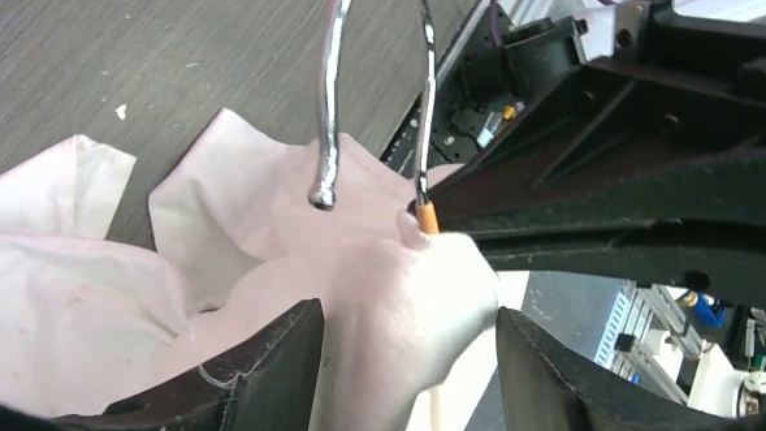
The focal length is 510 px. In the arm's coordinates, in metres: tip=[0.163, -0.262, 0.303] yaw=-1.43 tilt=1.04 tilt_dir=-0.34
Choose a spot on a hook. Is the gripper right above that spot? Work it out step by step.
Hook: at (428, 222)
Where the gripper would land: (407, 307)
Gap right in the image: about -0.002 m
Gap up in the image: about 0.024 m
Image right, in the arm's axes = (cos(yaw), sin(yaw)) = (cos(-1.43), sin(-1.43)) = (0.140, -0.990)
Image up, in the arm's axes = (-sin(yaw), cos(yaw)) = (0.990, 0.140)
Move = gap right * image right + gap up * image up = -0.002 * (0.140, -0.990) + 0.024 * (0.990, 0.140) = (0.023, 0.005) m
Goal = tip + move = (0.163, -0.262) + (0.023, 0.005) = (0.186, -0.257) m
Distance to move = sqrt(0.023^2 + 0.005^2) = 0.024 m
Lined up (within 0.02 m)? 0.024 >= 0.02, so no
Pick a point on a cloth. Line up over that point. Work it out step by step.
Cloth: at (246, 250)
Where the gripper would land: (407, 307)
Gap right in the image: about 0.060 m (measured parallel to the ground, though from here the point appears left of the landing spot)
Gap up in the image: about 0.012 m
Image right, in the arm's axes = (cos(yaw), sin(yaw)) = (cos(-1.43), sin(-1.43)) = (0.140, -0.990)
Image up, in the arm's axes = (-sin(yaw), cos(yaw)) = (0.990, 0.140)
Move = gap right * image right + gap up * image up = 0.060 * (0.140, -0.990) + 0.012 * (0.990, 0.140) = (0.020, -0.058) m
Goal = tip + move = (0.163, -0.262) + (0.020, -0.058) = (0.183, -0.320) m
Distance to move = sqrt(0.020^2 + (-0.058)^2) = 0.061 m
Lined up before the move (within 0.02 m)? 0.061 >= 0.02, so no
